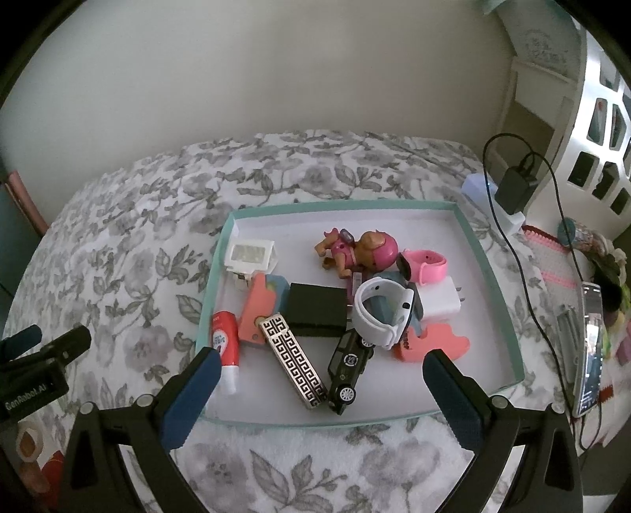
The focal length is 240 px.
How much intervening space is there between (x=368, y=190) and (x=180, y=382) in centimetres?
33.2

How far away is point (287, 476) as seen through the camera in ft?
0.49

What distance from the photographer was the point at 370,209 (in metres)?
0.29

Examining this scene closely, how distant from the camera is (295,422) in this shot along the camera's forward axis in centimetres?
17.8

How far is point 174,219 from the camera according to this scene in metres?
0.33

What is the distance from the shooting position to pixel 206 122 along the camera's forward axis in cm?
47.1

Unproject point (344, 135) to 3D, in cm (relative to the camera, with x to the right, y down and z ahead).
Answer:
(5.0, -29.7, 44.2)

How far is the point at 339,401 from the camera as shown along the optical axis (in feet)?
0.52

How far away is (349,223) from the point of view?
0.961 feet

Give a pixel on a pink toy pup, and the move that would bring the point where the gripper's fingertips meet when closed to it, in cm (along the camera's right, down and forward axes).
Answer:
[355, 249], offset (3.3, -6.4, 10.2)

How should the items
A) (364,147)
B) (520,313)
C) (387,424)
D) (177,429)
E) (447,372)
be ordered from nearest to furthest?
(177,429) → (447,372) → (387,424) → (520,313) → (364,147)

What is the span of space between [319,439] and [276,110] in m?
0.60

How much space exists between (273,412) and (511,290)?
30.1cm

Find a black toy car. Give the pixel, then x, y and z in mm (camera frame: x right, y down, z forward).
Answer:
(349,365), at (22, 65, 172)

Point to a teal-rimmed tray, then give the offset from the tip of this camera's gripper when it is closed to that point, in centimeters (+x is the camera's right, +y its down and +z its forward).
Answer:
[476, 263], offset (18.4, -5.4, 11.3)

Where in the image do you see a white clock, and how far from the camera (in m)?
(249,255), 0.242 m

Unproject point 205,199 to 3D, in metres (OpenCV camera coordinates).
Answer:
(-0.183, -0.126, 0.345)

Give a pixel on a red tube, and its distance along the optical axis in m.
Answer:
(226, 347), 0.195 m

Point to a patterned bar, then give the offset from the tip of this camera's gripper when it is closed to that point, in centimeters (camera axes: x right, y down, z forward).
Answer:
(294, 361), offset (-2.1, 2.9, 5.2)

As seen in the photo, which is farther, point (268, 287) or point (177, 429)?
point (268, 287)

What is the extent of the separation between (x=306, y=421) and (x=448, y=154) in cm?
52.2

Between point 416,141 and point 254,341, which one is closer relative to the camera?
point 254,341

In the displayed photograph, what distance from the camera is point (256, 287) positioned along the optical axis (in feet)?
0.74
